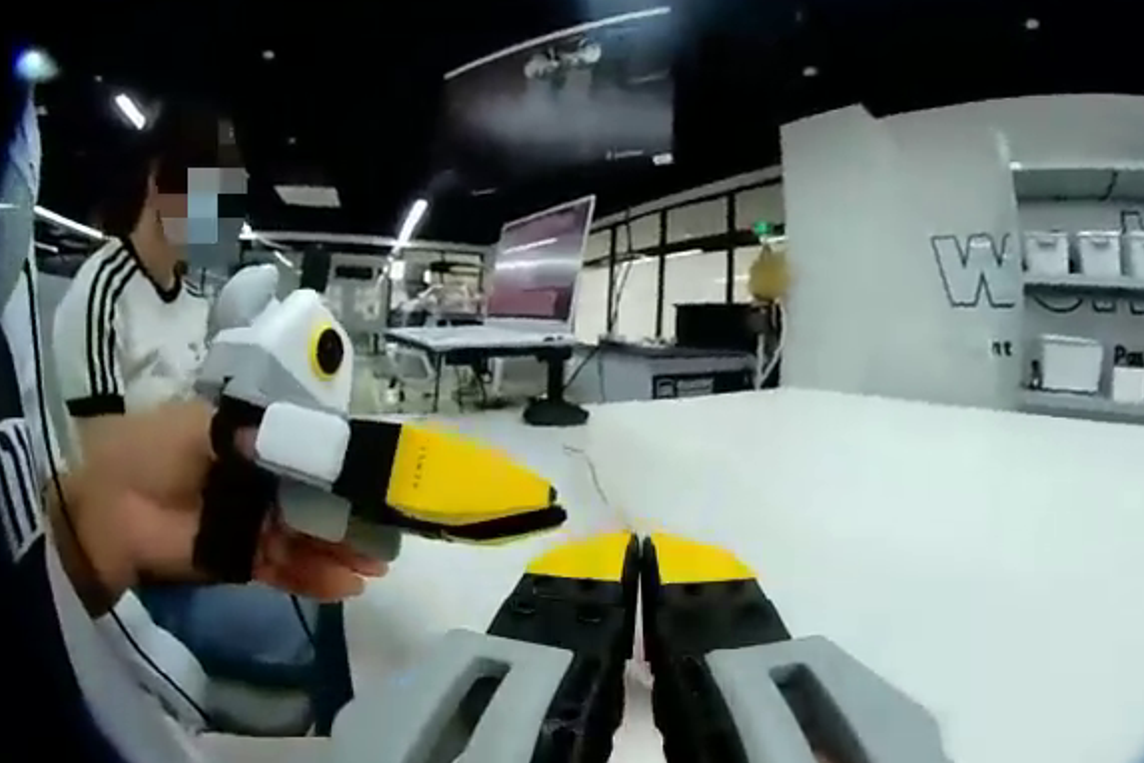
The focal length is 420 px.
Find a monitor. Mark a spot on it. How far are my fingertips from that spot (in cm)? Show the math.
Where the fingertips would meet: at (660, 512), depth ~ 12.8 cm
Monitor: at (544, 246), depth ~ 79.1 cm
Forward = object depth - fingertip depth = 79.1 - 12.8 = 66.3 cm
Right of the fingertips ~ -16.8 cm
Down from the fingertips ~ -23.6 cm
Total distance = sqrt(forward**2 + right**2 + down**2) = sqrt(66.3**2 + (-16.8)**2 + (-23.6)**2) = 72.4 cm
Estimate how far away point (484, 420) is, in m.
0.635
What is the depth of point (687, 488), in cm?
38.8
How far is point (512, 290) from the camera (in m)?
0.856
